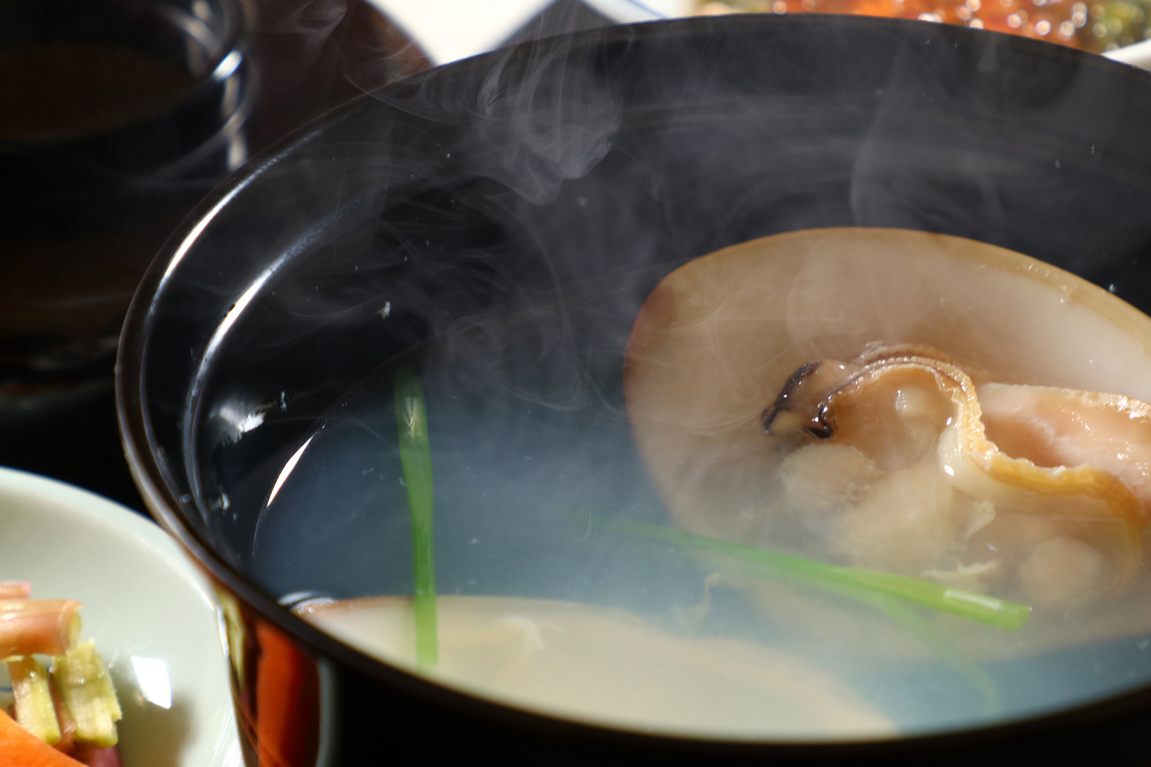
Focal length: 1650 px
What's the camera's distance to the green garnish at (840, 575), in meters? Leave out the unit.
0.143
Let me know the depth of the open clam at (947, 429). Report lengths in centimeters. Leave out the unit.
15.1
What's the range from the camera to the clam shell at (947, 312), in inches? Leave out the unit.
6.6
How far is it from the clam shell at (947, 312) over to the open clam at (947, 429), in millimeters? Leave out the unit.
21
